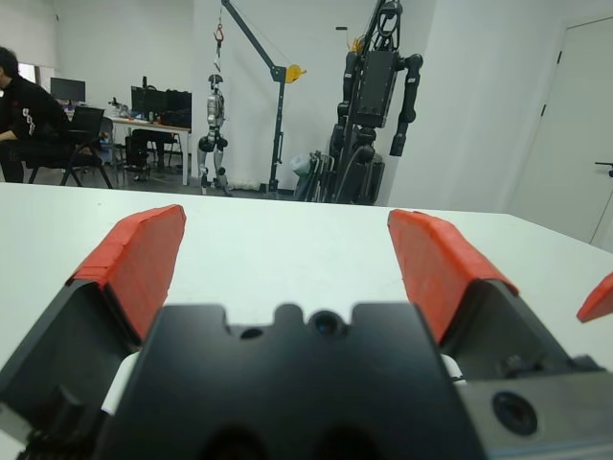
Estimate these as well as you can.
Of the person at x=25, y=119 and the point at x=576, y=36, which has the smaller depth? The person at x=25, y=119 is the nearer one.
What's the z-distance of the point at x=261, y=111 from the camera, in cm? Somewhere near 301.6 centimetres.
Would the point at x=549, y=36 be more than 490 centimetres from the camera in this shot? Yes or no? no
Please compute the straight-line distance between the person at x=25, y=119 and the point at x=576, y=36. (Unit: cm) Close to 405.0 centimetres.
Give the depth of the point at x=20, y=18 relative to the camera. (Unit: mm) That's 3180 millimetres.
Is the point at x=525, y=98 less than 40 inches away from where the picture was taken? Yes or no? no
